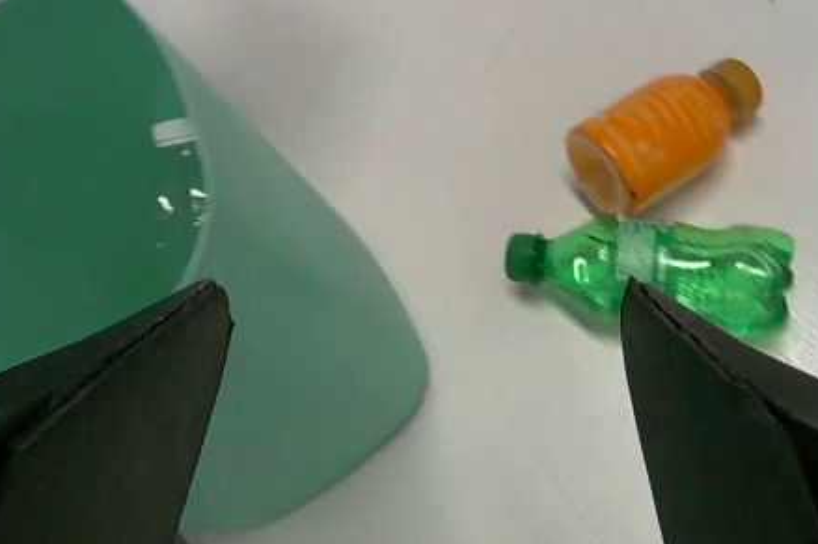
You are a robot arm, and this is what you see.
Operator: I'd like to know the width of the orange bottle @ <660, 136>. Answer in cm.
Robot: About 5.9 centimeters, judging by the image.
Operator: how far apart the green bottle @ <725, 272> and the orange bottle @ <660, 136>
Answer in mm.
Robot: My estimate is 84 millimeters.
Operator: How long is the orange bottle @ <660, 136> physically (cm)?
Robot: That's around 12.4 centimeters.
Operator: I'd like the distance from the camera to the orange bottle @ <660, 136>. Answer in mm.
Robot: 414 millimeters.
